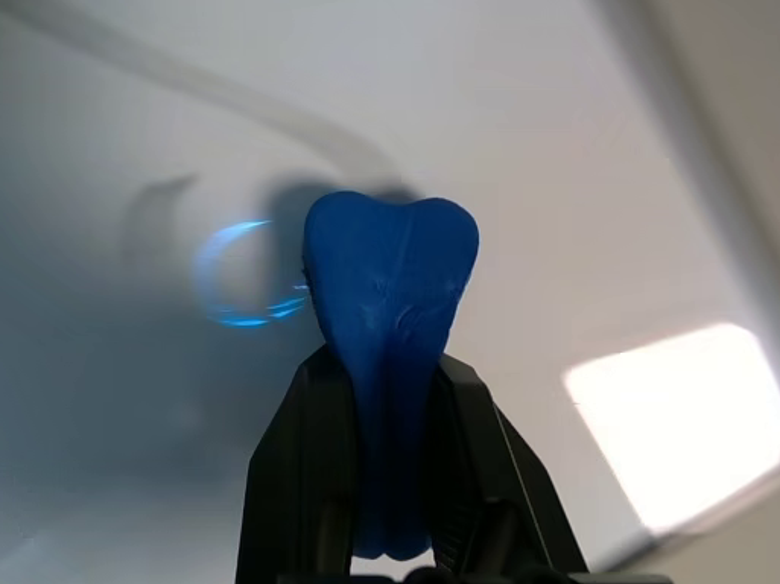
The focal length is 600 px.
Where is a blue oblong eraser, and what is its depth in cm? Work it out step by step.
Location: (390, 312)
Edge pixels: (368, 557), (394, 202)
Span in the image = √((394 - 368)² + (557 - 202)²) = 356 px
True span ≈ 7.2 cm
Distance from the camera = focal length × true span / span in the image = 600 × 7.2 / 356 = 12.1 cm
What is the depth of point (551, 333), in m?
0.17
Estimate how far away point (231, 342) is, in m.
0.15
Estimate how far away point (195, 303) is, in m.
0.15
